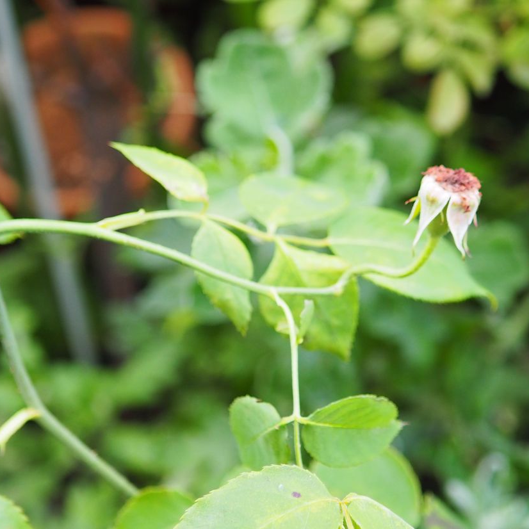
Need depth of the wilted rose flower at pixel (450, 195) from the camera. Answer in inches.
Around 10.9 inches.
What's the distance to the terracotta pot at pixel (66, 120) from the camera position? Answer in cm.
89.1 centimeters.
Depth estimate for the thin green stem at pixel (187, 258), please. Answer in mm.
303 millimeters, roughly.
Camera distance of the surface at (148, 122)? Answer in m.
Estimated at 0.710 meters.
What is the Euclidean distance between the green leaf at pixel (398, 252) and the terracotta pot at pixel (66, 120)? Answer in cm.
Approximately 59.7 centimeters.
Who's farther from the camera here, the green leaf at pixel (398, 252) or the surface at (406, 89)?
The surface at (406, 89) lies farther out.
